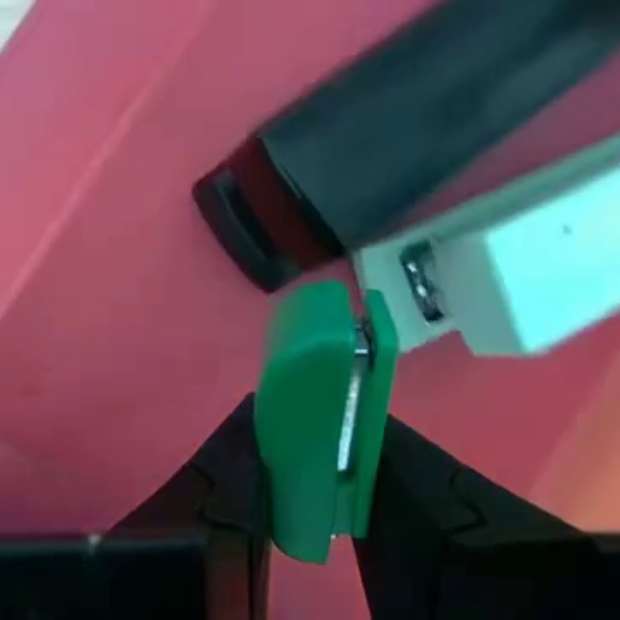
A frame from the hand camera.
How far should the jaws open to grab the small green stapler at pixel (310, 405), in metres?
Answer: 0.017 metres
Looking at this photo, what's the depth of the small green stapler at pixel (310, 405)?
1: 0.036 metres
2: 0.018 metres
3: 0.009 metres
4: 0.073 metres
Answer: 4
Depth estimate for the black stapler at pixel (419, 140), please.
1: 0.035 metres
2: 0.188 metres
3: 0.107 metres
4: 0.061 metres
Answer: 3
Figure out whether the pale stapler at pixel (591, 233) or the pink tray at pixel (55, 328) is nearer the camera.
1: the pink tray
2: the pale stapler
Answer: 2
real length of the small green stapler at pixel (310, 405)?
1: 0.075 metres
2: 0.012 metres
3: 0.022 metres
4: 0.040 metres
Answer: 4
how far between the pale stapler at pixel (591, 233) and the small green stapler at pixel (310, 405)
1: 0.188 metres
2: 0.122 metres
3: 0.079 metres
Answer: 3
